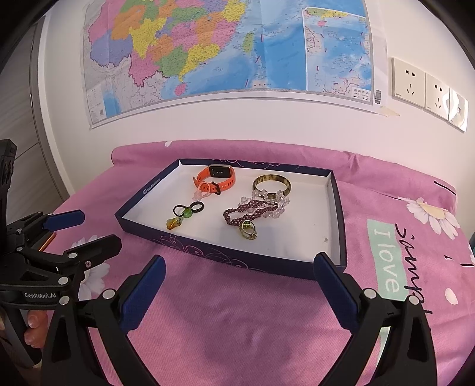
- How wide does the orange watch near (213, 170) measure (centimeters)? Roughly is fine.
- around 7 cm
